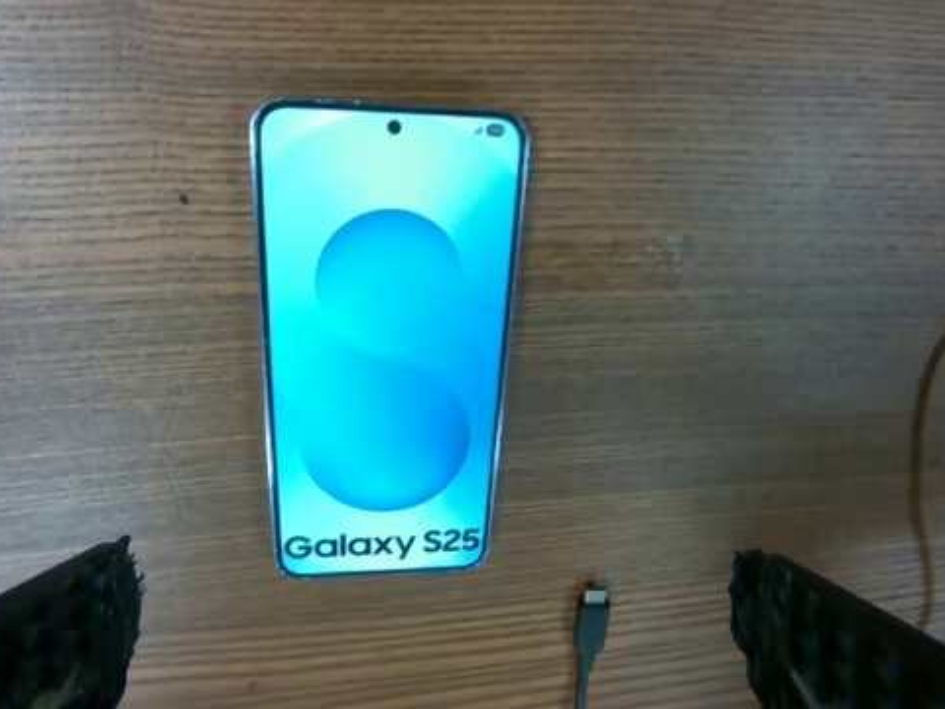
The distance separating the phone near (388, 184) from the fingertips is 107 mm.
